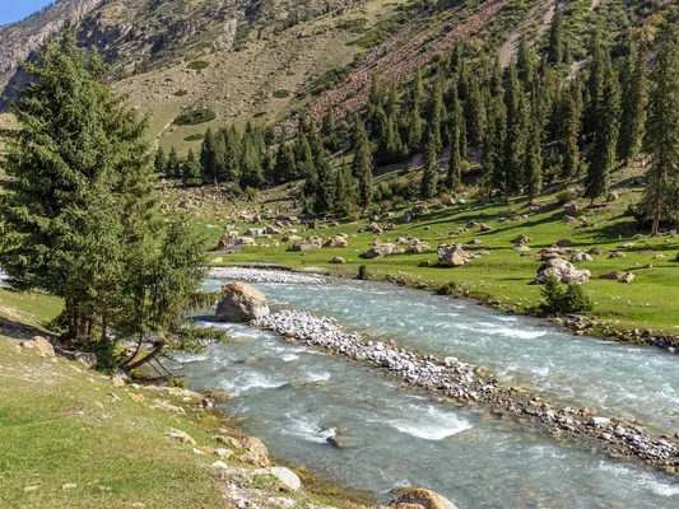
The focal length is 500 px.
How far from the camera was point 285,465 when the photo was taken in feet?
62.8

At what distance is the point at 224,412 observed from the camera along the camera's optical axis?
2435 centimetres

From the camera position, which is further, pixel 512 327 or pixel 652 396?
pixel 512 327

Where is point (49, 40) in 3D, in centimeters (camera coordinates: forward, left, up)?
(3044, 1742, 1288)

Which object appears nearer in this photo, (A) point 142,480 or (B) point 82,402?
(A) point 142,480

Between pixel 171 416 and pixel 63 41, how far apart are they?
26.9 meters

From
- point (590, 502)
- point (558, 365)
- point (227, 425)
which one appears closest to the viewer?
point (590, 502)

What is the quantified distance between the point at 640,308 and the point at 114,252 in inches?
1427

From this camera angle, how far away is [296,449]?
67.2 ft

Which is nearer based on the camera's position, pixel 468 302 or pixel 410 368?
pixel 410 368

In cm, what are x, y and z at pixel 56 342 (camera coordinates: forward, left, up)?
(3003, 1674, -525)

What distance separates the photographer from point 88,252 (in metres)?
26.3

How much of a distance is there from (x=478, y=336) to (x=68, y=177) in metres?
28.0

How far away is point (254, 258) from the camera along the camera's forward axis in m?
78.3

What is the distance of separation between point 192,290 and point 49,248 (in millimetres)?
8783

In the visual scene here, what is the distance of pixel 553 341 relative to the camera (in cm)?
3356

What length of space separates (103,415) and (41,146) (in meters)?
17.0

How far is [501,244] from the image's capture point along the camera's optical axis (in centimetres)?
7256

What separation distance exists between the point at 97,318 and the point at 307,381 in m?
14.0

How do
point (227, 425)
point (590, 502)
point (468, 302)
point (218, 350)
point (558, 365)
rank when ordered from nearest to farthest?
point (590, 502), point (227, 425), point (558, 365), point (218, 350), point (468, 302)

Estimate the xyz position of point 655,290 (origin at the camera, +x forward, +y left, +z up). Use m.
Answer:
(41.32, -26.55, -3.06)

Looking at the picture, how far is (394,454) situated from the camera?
1989 centimetres

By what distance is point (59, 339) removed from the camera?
31280 millimetres
